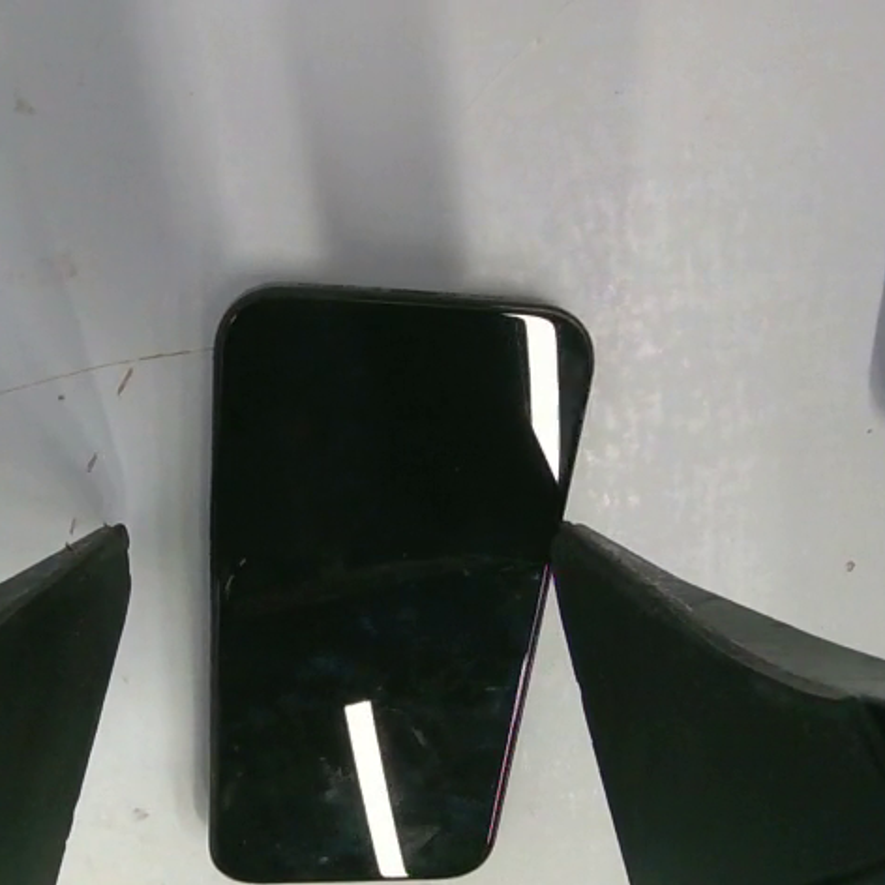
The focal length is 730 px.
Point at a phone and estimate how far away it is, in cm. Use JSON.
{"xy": [400, 426], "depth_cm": 14.0}
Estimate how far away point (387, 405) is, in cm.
13.9
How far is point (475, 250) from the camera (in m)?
0.134
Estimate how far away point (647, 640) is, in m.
0.102
